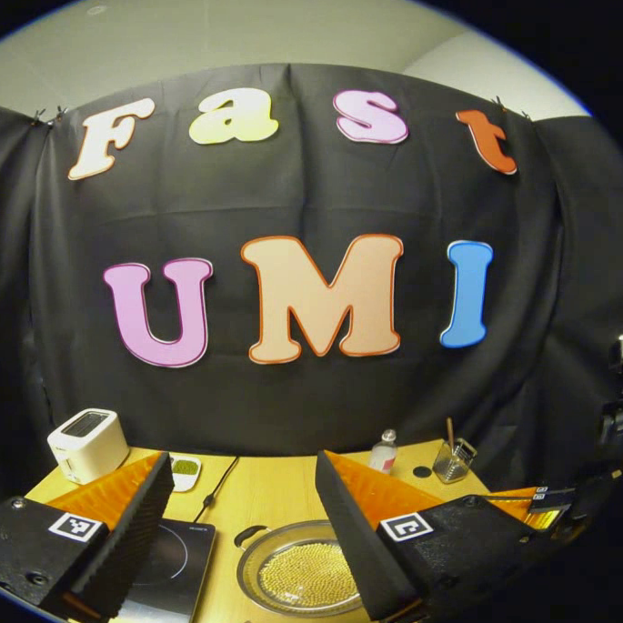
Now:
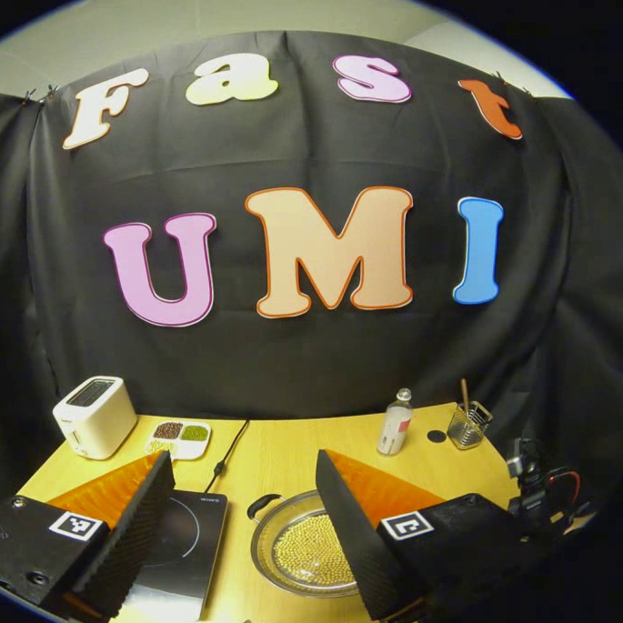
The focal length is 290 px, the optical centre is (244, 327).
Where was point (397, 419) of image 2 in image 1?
[382, 458]
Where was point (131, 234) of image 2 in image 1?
[130, 274]
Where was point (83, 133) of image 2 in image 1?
[88, 164]
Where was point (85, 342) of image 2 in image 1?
[81, 376]
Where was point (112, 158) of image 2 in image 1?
[115, 194]
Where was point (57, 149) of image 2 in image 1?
[63, 178]
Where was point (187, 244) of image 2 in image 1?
[184, 288]
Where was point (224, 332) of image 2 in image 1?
[216, 374]
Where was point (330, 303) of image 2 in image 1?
[319, 350]
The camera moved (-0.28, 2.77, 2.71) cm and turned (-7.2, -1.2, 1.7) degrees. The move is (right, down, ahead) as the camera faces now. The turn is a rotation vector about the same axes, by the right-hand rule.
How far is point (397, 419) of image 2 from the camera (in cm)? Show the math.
In image 1: (382, 458)
Lens distortion: too large to triangulate
Depth by eye ≈ 49.8 cm
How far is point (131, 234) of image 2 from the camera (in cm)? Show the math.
In image 1: (130, 274)
Lens distortion: too large to triangulate
Depth by eye ≈ 60.9 cm
